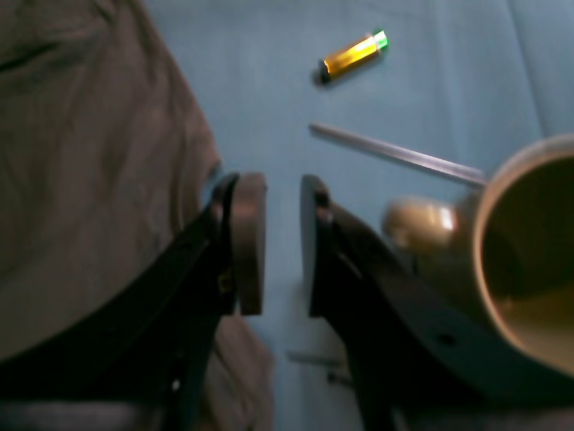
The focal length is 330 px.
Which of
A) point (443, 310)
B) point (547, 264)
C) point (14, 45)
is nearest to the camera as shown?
point (443, 310)

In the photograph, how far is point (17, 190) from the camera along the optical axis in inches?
8.67

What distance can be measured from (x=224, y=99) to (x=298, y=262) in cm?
12.9

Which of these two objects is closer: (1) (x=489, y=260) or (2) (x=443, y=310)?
(2) (x=443, y=310)

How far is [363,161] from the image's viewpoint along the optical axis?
0.775 ft

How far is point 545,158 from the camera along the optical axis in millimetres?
145

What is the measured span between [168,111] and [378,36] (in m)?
0.163

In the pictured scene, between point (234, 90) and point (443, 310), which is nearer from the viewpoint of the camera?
point (443, 310)

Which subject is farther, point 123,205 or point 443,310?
point 123,205

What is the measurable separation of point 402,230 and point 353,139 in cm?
10.2

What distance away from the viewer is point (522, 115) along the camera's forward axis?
0.249 metres

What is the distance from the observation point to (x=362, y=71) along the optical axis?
0.248 metres

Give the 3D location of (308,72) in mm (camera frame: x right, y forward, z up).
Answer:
(16, 246, 107)

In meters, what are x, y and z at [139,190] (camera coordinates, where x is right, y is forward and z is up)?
(-0.100, 0.219, 0.017)

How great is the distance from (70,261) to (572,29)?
415mm

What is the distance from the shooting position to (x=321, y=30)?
0.827ft

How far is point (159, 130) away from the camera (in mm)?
230

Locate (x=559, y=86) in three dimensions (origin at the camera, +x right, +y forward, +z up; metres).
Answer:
(0.209, 0.255, 0.099)

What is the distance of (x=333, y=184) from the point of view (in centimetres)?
23.2

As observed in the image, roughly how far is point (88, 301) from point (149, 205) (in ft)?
0.238

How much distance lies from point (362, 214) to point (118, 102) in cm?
19.2

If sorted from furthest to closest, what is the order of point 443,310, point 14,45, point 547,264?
point 14,45 → point 547,264 → point 443,310

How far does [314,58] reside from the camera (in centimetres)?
24.8
